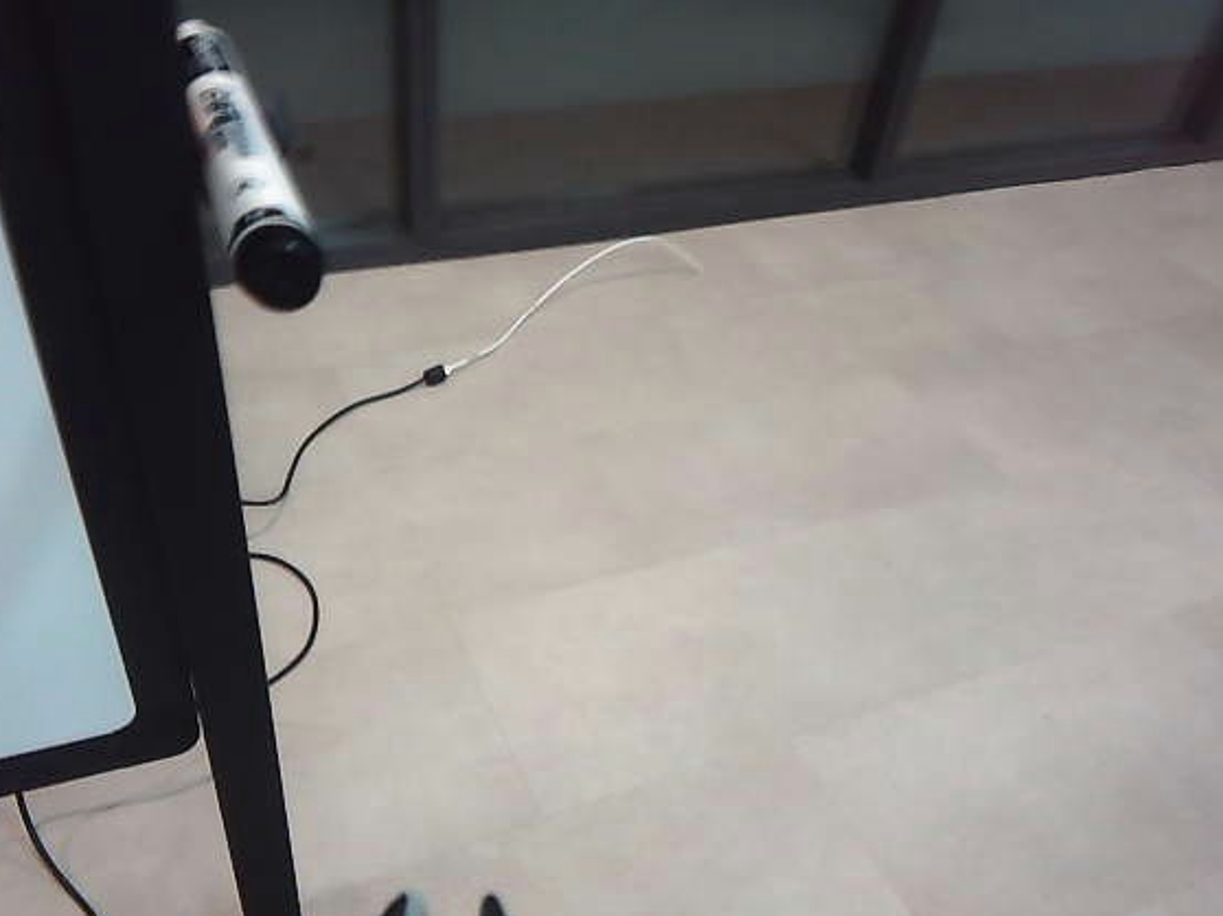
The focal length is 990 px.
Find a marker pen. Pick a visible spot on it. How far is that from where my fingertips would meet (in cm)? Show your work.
Where the fingertips would meet: at (447, 910), depth ≈ 9.6 cm
Marker pen: at (244, 165), depth ≈ 18.4 cm
Ahead = object depth - fingertip depth = 18.4 - 9.6 = 8.8 cm
Right of the fingertips ≈ -4.6 cm
Down from the fingertips ≈ -10.3 cm
Straight-line distance = √(ahead² + right² + down²) = √(8.8² + (-4.6)² + (-10.3)²) = 14.3 cm
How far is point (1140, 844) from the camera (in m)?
1.10
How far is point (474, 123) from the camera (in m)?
1.91
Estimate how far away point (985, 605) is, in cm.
138.9
